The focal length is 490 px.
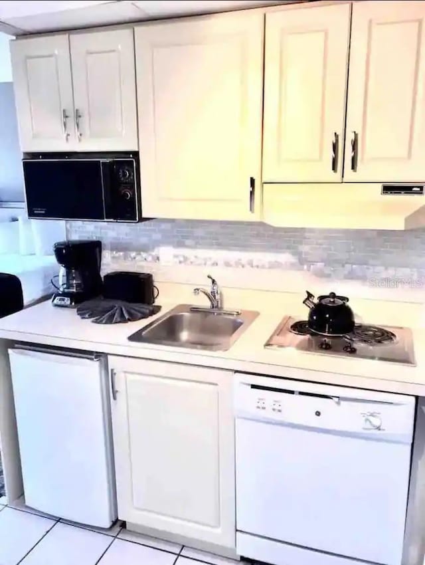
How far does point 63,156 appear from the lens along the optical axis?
86.4 inches

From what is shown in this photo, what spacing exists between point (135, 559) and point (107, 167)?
1621 mm

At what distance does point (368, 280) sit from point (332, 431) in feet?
2.45

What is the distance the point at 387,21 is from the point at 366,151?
42cm

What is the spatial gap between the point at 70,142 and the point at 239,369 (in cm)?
125

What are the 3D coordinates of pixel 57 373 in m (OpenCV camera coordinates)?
(-0.64, 0.38, 2.00)

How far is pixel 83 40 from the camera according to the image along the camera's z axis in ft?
6.60

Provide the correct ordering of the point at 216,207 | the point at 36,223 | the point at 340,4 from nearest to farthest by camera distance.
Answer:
1. the point at 340,4
2. the point at 216,207
3. the point at 36,223

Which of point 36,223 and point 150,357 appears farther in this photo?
point 36,223

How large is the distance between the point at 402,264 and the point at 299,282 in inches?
17.4

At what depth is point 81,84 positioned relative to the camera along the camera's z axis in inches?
81.0

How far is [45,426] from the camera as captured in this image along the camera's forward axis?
6.86 feet

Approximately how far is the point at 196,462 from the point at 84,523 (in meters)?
0.66

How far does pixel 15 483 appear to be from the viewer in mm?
2309

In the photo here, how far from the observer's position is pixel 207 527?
1.94m

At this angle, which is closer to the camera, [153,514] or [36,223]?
[153,514]

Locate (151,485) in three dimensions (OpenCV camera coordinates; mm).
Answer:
(-252, 832, 1991)

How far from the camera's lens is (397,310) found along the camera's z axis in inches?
81.6

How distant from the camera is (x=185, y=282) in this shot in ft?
7.97

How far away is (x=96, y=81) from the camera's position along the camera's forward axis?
2.03m

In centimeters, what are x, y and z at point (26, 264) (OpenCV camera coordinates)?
(-101, -10, 264)

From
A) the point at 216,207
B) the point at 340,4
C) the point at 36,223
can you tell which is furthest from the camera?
the point at 36,223
